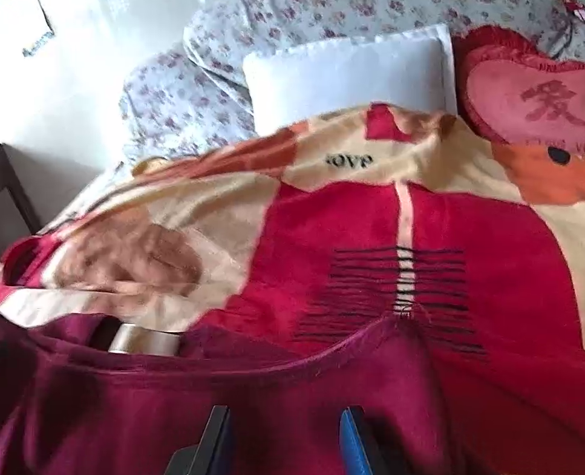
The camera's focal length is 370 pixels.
Which is nearer to the camera, would you say: the spot at pixel 479,280 or the spot at pixel 272,219?
the spot at pixel 479,280
depth from camera for the spot at pixel 233,389
14.5 cm
Give the depth of the spot at pixel 27,176 relative to the camera.
143.2 cm
how far apart the spot at pixel 479,280 and the spot at pixel 17,154
184.0 cm
